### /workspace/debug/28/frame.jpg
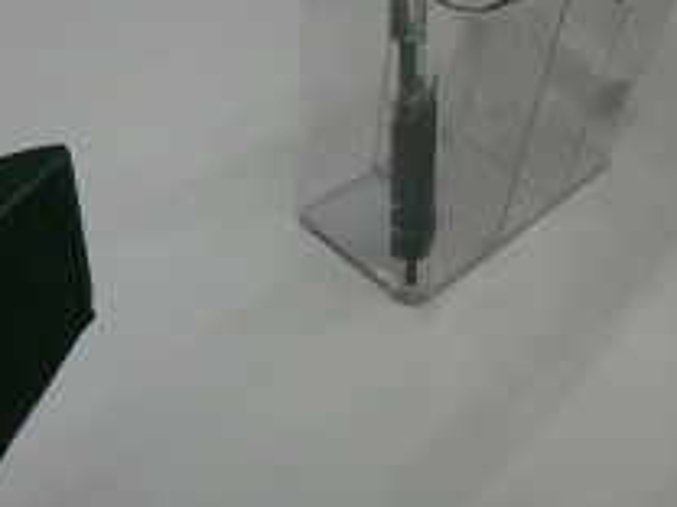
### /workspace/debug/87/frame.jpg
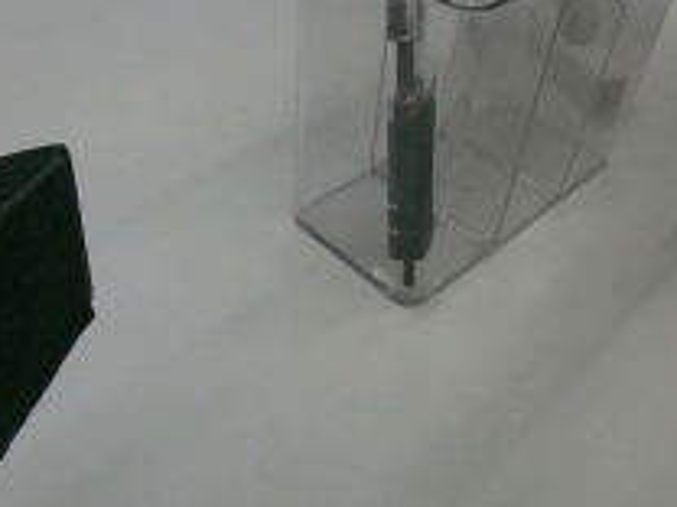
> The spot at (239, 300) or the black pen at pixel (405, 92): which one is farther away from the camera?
spot at (239, 300)
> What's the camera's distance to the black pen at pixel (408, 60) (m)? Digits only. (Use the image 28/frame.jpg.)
0.173
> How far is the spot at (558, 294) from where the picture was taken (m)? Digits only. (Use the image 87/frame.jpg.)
0.232
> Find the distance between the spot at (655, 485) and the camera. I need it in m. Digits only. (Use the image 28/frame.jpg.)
0.185
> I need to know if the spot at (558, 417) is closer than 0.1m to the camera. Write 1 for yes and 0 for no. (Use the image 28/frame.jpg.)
0
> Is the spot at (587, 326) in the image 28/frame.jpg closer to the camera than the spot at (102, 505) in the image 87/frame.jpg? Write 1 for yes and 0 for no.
0
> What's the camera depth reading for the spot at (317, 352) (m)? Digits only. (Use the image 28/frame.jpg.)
0.210
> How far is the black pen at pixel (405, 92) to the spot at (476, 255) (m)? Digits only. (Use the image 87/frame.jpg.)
0.078
